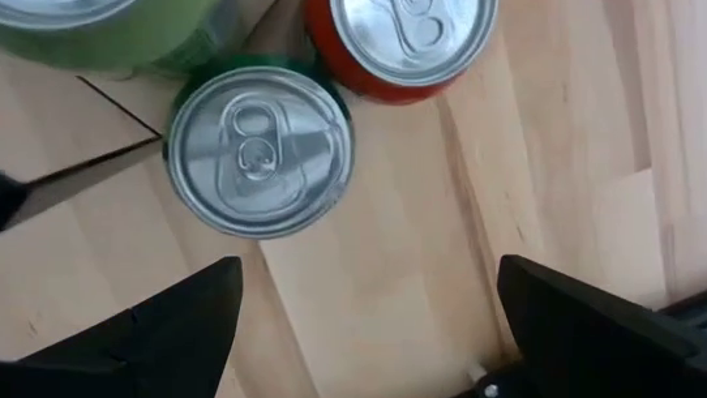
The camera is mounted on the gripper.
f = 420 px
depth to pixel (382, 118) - 25.7 centimetres
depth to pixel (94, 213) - 23.0 centimetres
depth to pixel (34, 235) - 22.5 centimetres
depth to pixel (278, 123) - 12.4 centimetres
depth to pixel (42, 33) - 7.5 centimetres
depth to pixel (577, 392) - 7.9 centimetres
